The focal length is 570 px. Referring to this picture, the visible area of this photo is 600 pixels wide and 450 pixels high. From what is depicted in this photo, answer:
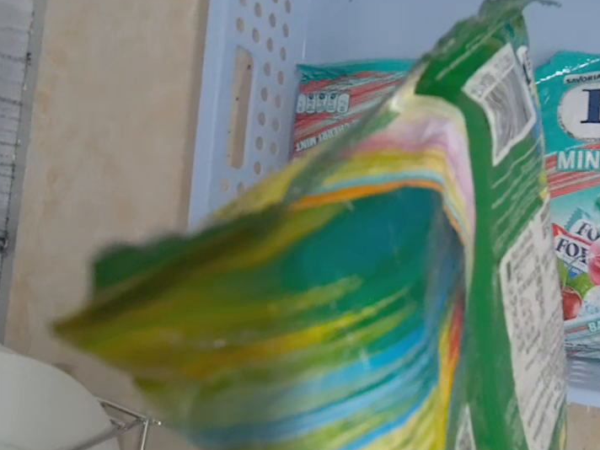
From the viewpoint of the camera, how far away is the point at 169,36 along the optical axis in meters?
0.453

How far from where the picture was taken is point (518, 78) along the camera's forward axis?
0.408 ft

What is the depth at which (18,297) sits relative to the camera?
0.507 meters

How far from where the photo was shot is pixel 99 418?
1.285 feet

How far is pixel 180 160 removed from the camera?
44.1 centimetres

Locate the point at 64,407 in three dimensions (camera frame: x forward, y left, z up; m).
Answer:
(0.374, 0.139, -0.106)

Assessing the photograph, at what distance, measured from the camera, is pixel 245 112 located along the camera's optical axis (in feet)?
1.201

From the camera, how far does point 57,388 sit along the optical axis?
0.374 m

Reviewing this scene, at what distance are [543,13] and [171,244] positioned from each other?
32.8 centimetres

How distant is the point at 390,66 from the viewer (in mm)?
349

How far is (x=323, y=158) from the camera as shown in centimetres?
8.3

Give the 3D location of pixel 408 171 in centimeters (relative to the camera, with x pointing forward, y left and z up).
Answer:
(8.3, -1.7, 0.7)

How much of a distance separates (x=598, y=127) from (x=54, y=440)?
0.361 meters

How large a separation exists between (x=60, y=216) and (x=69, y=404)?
16.5 centimetres

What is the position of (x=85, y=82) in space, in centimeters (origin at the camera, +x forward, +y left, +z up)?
(48.7, 16.3, 10.5)

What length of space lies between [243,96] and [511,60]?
0.850ft
